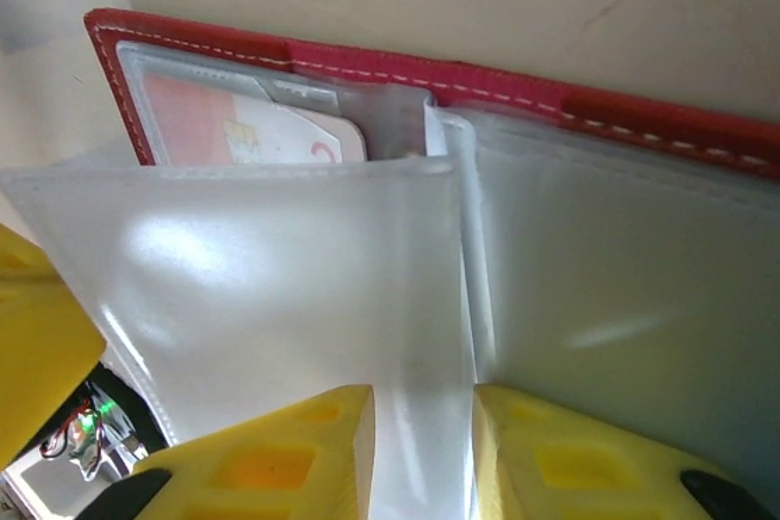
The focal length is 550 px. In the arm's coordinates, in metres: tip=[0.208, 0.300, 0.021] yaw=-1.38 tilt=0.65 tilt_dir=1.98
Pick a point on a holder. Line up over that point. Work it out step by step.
Holder: at (644, 117)
Where the gripper would land: (425, 411)
Error right in the image ~ 0.022 m
Error up in the image ~ 0.058 m
Image right, in the arm's axes = (cos(yaw), sin(yaw)) = (cos(-1.38), sin(-1.38)) = (0.190, -0.982)
Image up, in the arm's axes = (-sin(yaw), cos(yaw)) = (0.982, 0.190)
Move = error right * image right + error up * image up = 0.022 * (0.190, -0.982) + 0.058 * (0.982, 0.190) = (0.061, -0.011) m
Goal = tip + move = (0.208, 0.300) + (0.061, -0.011) = (0.269, 0.289) m
Length of the move = sqrt(0.061**2 + (-0.011)**2) = 0.062 m
Lined up before the move (within 0.02 m)? 0.062 >= 0.02, so no
